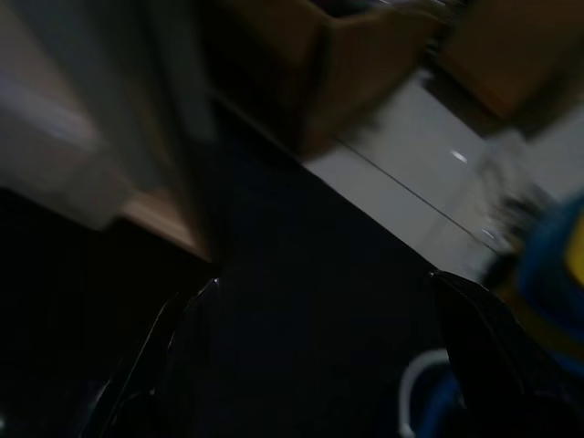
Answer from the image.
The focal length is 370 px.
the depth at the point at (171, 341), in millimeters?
Around 78 millimeters.
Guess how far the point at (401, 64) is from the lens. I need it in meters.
0.688 meters.
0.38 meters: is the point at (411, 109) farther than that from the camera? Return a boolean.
True
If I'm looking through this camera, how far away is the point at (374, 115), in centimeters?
That's 75.9 centimeters.
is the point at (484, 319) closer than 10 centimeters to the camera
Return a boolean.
True
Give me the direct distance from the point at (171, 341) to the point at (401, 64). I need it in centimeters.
Roughly 72.3 centimeters.
